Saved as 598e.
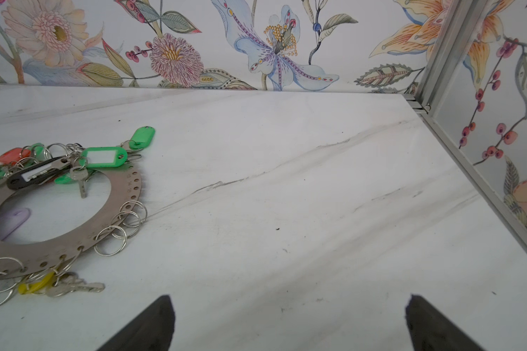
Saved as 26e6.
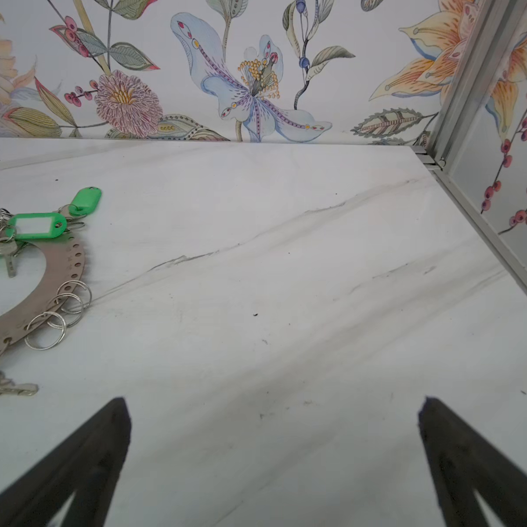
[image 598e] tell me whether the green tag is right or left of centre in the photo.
left
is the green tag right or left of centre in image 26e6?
left
